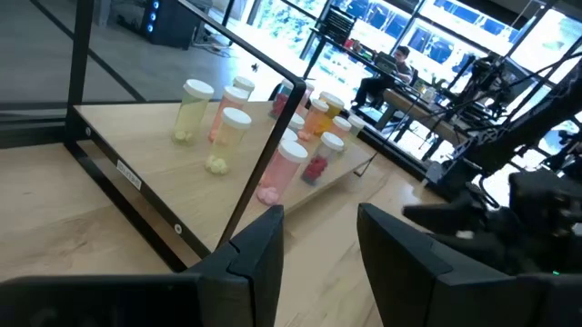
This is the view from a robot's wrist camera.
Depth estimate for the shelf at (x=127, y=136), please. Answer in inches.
It's about 10.8 in away.

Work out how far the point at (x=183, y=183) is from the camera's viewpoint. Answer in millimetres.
The camera is 257 mm from the point at (x=183, y=183).

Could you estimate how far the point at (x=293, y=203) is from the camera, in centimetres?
Estimated at 30.8 cm.

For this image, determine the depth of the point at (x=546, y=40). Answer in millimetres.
Somewhere near 3132 mm.

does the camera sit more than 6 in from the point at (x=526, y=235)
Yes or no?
yes

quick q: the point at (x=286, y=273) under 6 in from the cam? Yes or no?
no

